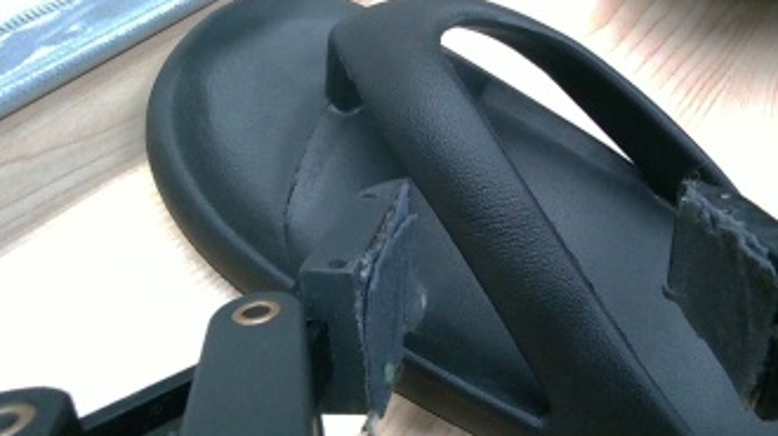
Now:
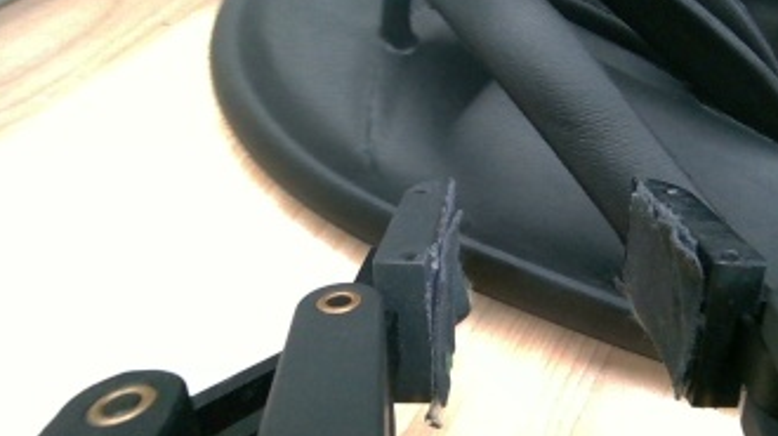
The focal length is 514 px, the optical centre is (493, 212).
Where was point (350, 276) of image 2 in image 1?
hidden
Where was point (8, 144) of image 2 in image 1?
[141, 171]
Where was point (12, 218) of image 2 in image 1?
[148, 237]
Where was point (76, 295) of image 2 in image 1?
[203, 308]
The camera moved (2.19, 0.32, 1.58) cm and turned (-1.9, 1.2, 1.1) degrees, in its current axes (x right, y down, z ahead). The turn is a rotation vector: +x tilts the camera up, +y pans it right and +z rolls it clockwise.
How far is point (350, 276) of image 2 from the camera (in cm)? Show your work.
In image 1: hidden, so can't triangulate
Depth by eye ≈ 15.5 cm
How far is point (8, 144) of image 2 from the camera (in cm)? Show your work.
In image 1: (141, 171)
Lens distortion: small
Corrected for the turn = (141, 171) rotated by (1.9, -1.2, -1.1) degrees = (123, 160)
Parallax in x = 123 - 8 = 115 px
Pixels from centre = 123 - 493 = -370 px
Depth = (focal length × move right - pixels from centre × move ahead) / parallax = (514 × 2.19 - (-370) × 1.58) / 115 = (1125.66 - (-584.6)) / 115 = 1710.26 / 115 = 14.9 cm
